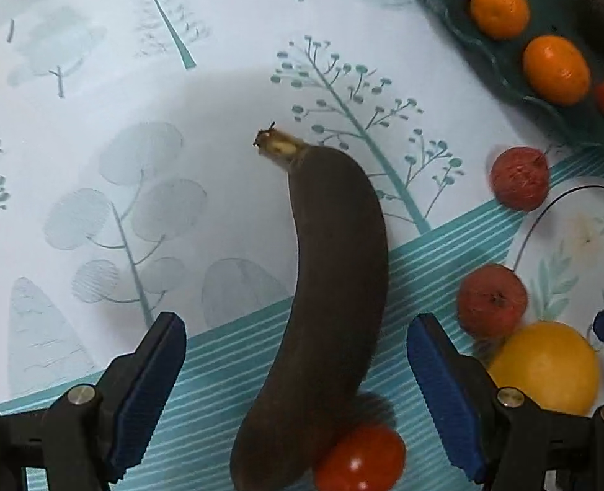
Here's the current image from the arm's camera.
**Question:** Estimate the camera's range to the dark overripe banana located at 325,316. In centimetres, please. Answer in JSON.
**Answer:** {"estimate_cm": 12.5}

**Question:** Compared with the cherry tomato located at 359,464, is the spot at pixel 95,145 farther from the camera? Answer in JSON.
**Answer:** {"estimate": true}

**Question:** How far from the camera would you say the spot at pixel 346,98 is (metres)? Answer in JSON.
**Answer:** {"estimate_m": 0.183}

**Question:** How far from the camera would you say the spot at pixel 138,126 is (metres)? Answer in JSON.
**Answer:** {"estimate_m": 0.171}

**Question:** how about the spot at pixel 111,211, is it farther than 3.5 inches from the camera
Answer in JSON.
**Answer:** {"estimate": true}

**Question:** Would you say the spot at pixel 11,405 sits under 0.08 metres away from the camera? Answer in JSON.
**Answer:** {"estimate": false}

